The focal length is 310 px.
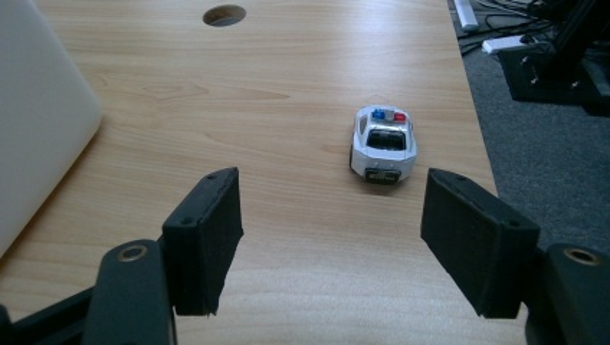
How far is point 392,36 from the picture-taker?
0.315 meters

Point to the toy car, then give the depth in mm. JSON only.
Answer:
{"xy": [384, 145], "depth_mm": 196}

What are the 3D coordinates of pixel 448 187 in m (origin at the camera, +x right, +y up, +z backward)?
(0.041, -0.004, -0.088)

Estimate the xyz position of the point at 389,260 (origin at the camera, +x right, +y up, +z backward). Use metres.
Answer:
(0.049, -0.050, -0.178)

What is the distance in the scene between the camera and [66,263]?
0.184m

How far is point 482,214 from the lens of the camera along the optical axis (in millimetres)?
73

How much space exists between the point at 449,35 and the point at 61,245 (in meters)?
0.371

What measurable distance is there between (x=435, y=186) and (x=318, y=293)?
0.338ft

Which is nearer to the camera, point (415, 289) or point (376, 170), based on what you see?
point (415, 289)

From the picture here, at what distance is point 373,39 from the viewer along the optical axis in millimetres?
314

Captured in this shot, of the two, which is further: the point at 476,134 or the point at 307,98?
the point at 307,98

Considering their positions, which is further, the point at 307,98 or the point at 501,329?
the point at 307,98

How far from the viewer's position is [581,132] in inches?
41.74

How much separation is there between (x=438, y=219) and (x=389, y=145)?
0.356ft

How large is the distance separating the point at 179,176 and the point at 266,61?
14.5 cm

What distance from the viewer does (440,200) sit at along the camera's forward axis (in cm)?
9.0

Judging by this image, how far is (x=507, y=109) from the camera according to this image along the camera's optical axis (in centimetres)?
114.2

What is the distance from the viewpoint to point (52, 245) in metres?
0.191
